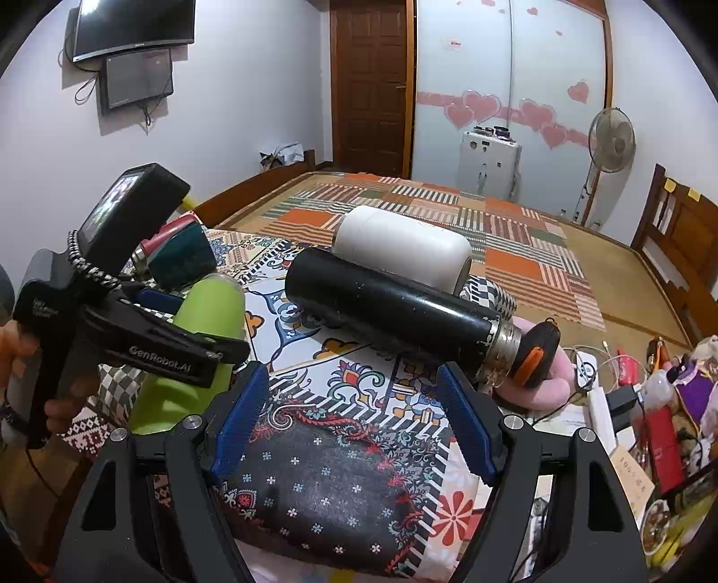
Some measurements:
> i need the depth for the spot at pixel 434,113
164.4 centimeters
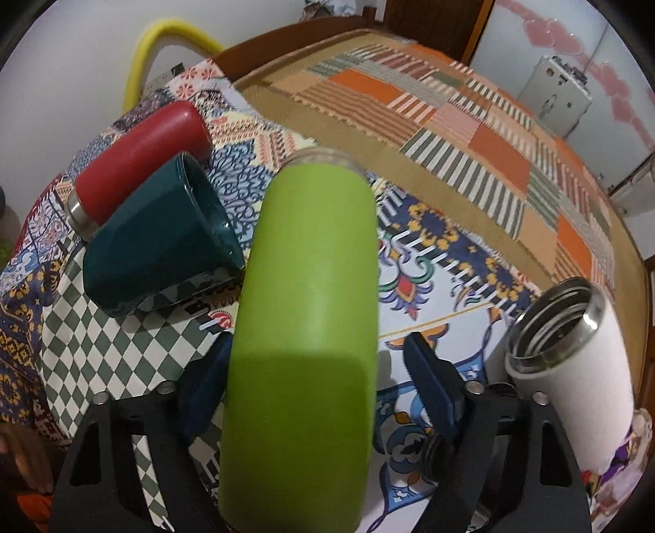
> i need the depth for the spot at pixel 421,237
16.5 centimeters
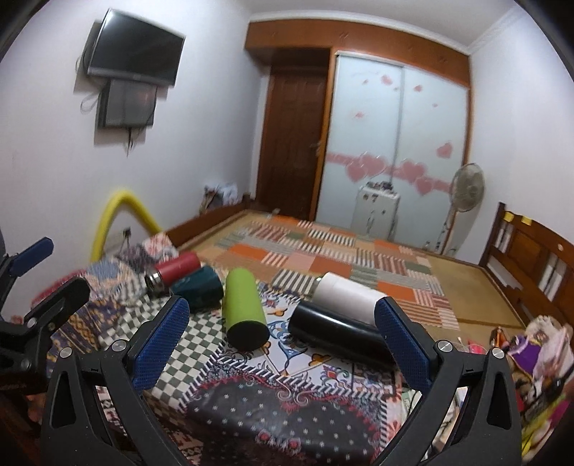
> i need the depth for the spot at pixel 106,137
89.1 centimeters
